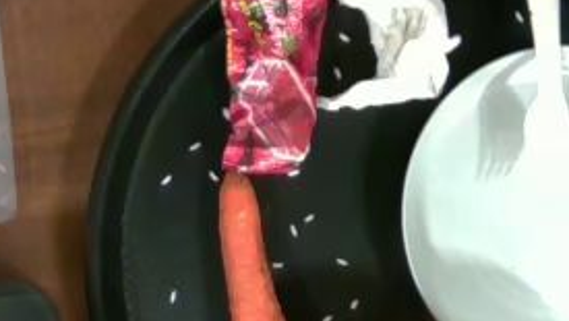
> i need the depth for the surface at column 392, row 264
37.1 cm.
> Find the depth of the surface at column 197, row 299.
35.8 cm.
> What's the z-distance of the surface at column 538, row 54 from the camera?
37.4 cm.
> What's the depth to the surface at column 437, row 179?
37.8 cm.
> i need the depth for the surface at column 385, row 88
35.4 cm.
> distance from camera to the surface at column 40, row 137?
36.2 cm.
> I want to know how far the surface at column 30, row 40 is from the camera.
36.8 cm.
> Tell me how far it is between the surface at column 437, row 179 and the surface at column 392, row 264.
5.4 cm.
